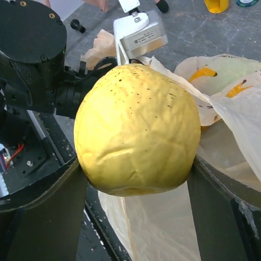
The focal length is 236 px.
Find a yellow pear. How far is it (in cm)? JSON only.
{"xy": [138, 130], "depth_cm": 10.4}
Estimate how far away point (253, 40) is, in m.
0.389
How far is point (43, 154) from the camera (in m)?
0.441
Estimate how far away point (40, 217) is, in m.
0.071
